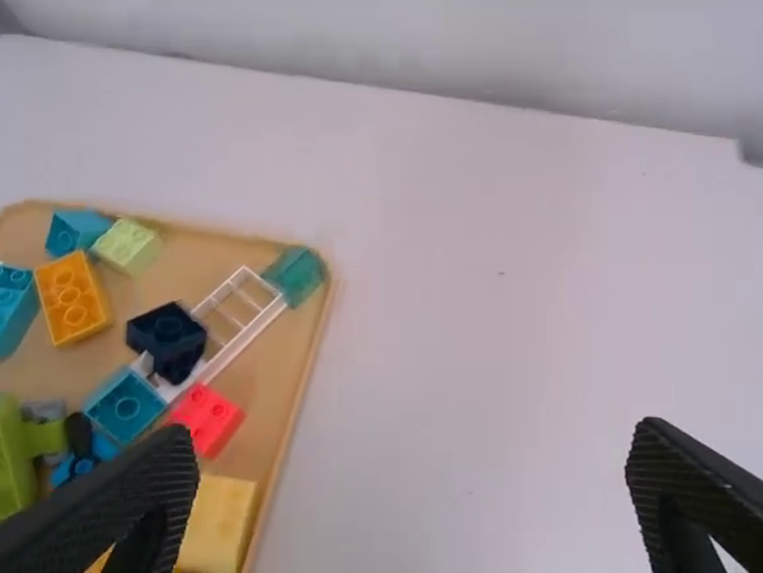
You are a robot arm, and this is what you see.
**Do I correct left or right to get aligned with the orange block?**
Left

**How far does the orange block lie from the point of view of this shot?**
33.8 cm

